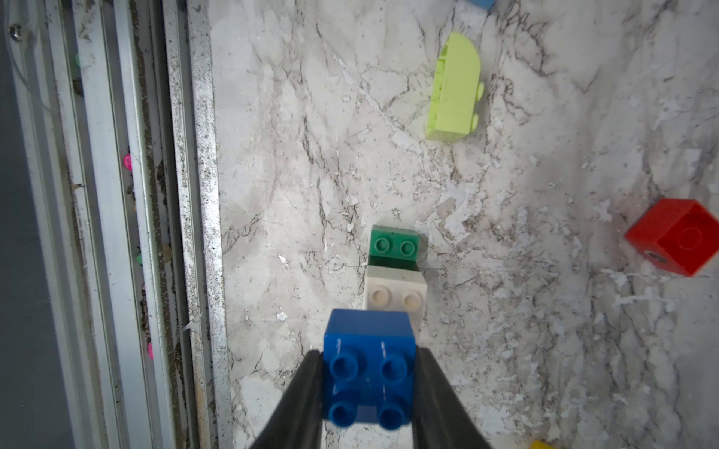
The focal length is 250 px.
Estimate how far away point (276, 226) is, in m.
0.188
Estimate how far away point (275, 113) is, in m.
0.177
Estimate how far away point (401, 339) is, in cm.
7.8
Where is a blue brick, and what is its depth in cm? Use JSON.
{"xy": [370, 347], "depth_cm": 7.8}
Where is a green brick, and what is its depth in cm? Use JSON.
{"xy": [395, 244], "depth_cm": 16.3}
